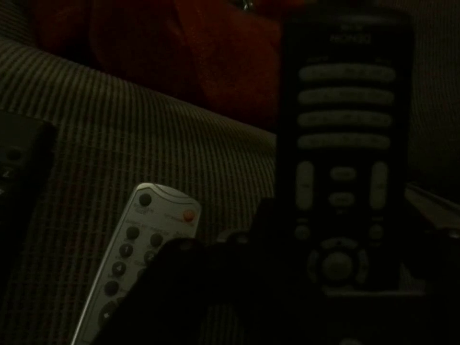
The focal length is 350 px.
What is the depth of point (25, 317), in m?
0.19
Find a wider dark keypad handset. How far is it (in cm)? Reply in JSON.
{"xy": [2, 158], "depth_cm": 18.4}
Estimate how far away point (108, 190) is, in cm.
22.8
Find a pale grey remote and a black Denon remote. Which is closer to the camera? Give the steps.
Pale grey remote: at (129, 258), depth ≈ 20.1 cm
Black Denon remote: at (344, 129), depth ≈ 12.8 cm
Comparison: 12.8 < 20.1
Answer: black Denon remote
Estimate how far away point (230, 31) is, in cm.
39.0
